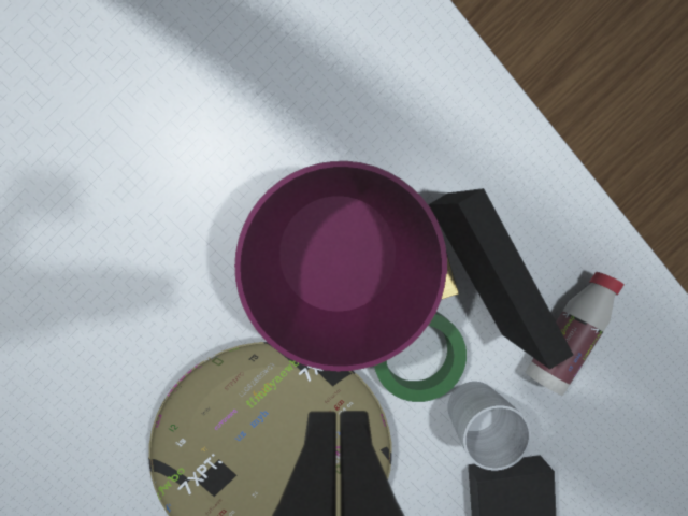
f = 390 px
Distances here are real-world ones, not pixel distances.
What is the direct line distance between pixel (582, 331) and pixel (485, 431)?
161 mm

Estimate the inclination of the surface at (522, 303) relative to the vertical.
90°

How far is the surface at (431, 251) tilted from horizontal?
87°

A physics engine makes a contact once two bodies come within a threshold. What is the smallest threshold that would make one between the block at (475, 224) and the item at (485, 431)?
57 mm

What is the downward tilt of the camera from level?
82°

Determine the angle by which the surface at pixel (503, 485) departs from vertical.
89°

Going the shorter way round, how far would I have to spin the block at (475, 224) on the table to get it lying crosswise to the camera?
59°

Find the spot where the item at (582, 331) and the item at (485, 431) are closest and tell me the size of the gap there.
38 mm

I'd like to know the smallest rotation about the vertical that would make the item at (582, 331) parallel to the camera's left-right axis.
61°

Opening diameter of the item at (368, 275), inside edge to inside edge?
170 mm

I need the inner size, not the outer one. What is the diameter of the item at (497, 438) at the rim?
67 mm

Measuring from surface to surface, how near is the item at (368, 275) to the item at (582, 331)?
173 mm

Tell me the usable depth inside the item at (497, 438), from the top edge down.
61 mm

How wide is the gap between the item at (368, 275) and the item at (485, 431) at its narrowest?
123 mm

